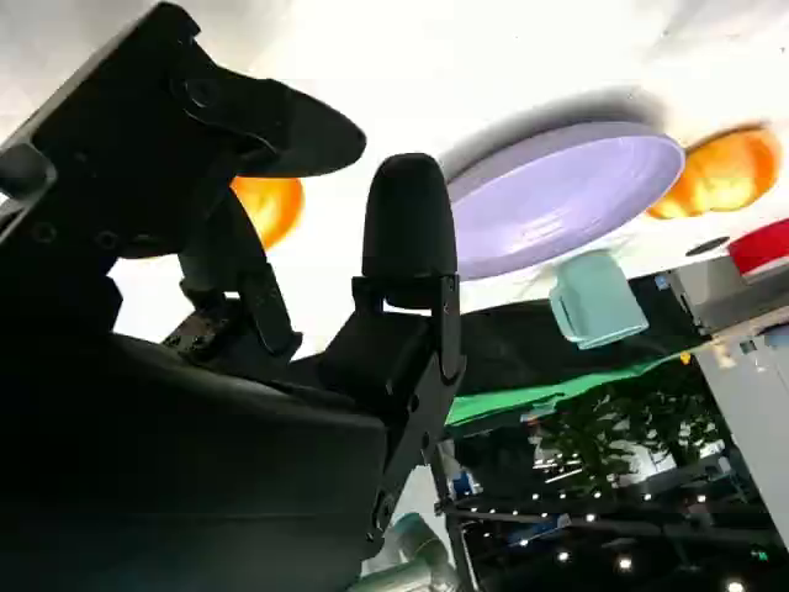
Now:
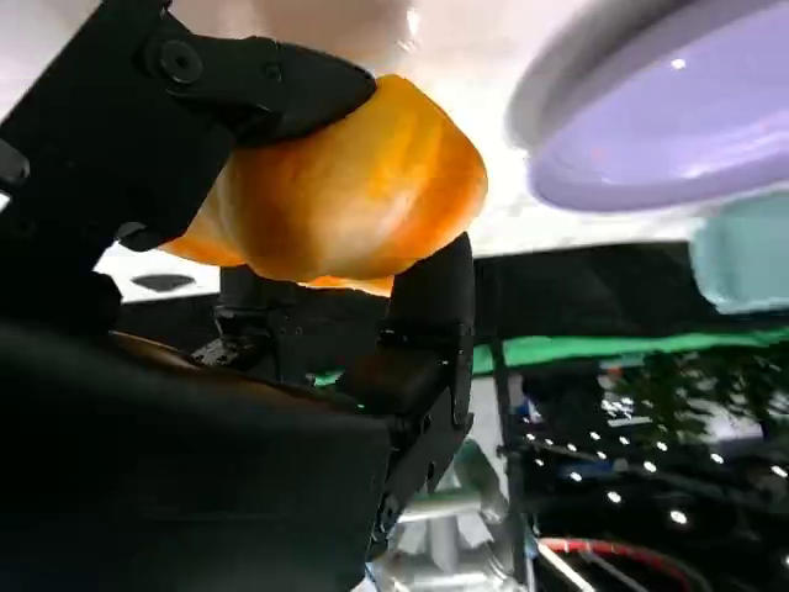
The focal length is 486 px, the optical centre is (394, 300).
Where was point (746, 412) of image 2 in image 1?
[659, 445]
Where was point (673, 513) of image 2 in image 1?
[620, 561]
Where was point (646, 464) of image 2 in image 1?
[587, 516]
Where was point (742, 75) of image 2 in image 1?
[532, 191]
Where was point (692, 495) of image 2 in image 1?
[633, 538]
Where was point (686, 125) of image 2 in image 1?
[511, 220]
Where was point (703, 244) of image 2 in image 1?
[558, 298]
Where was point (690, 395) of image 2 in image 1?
[610, 437]
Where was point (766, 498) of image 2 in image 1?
[696, 528]
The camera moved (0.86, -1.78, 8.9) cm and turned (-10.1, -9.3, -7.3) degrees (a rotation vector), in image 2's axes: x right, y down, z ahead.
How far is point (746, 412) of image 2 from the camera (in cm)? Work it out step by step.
In image 1: (659, 445)
Lens distortion: small
Corrected for the turn = (659, 445) rotated by (10.1, 9.3, 7.3) degrees = (740, 405)
Shift in y = 405 − 412 = -7 px, too small to triangulate
Estimated depth ≈ 351.8 cm
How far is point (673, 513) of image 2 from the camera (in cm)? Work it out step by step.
In image 1: (620, 561)
Lens distortion: small
Corrected for the turn = (620, 561) rotated by (10.1, 9.3, 7.3) degrees = (669, 507)
Shift in y = 507 − 513 = -6 px, too small to triangulate
Estimated depth ≈ 402.4 cm
